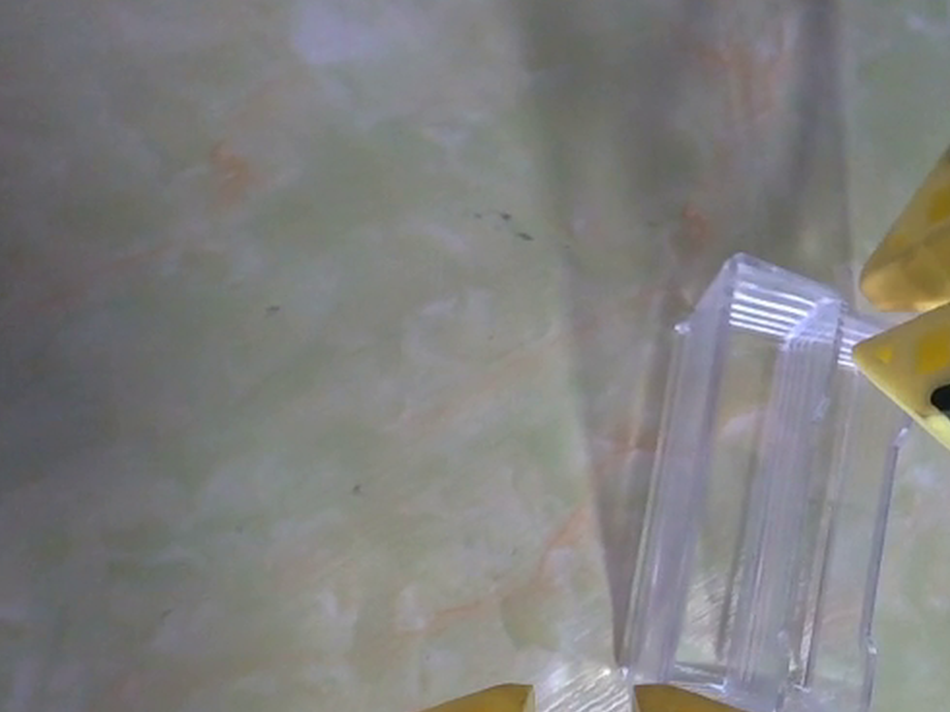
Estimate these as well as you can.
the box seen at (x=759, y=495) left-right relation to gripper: right
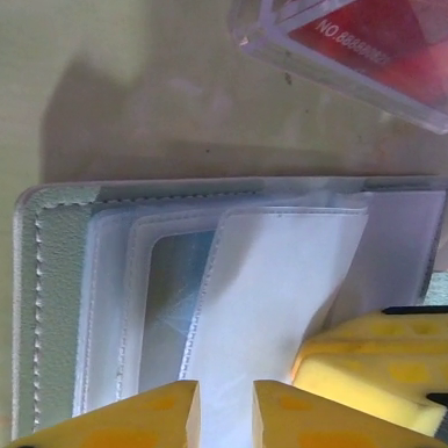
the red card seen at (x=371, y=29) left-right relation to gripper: right
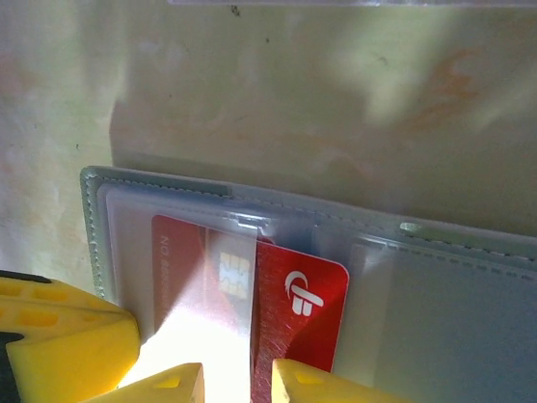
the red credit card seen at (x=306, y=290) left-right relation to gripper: right
